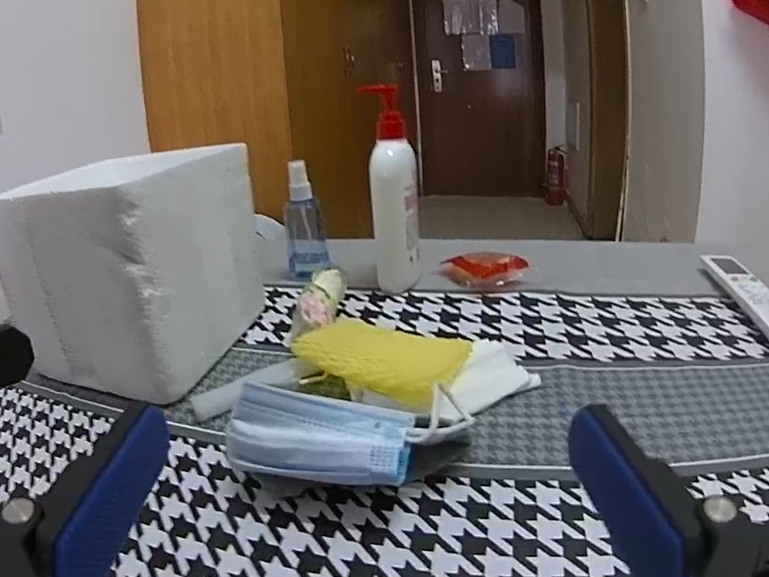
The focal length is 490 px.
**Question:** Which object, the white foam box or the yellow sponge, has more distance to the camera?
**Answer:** yellow sponge

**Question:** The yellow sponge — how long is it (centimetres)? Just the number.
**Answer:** 11.7

